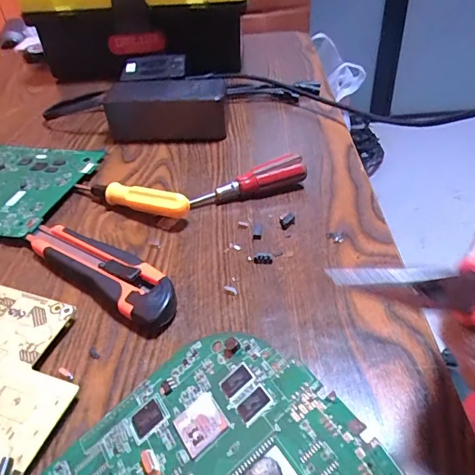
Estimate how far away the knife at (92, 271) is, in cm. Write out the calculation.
Opposite edges: (40, 225), (175, 316)
Actual span across the line of sight ≈ 12.2 cm
Span in the image = √((175 − 40)² + (316 − 225)²) = 163 px
Focal length ≈ 440 px
Depth = focal length × actual span ÷ span in the image = 440 × 12.2 ÷ 163 = 32.9 cm
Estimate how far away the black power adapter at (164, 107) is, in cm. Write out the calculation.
Opposite edges: (104, 111), (224, 109)
Actual span across the line of sight ≈ 13.8 cm
Span in the image = √((224 − 104)² + (111 − 109)²) = 120 px
Depth = focal length × actual span ÷ span in the image = 440 × 13.8 ÷ 120 = 50.6 cm
